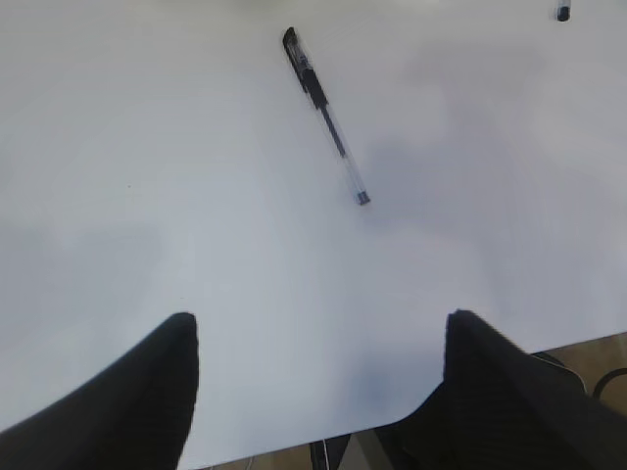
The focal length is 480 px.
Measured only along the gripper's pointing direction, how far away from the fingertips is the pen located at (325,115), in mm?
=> 275 millimeters
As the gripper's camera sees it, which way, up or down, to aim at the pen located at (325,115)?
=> up
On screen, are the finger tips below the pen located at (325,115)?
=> yes
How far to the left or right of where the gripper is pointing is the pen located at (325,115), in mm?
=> right: 5 millimeters
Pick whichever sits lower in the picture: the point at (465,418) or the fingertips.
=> the point at (465,418)
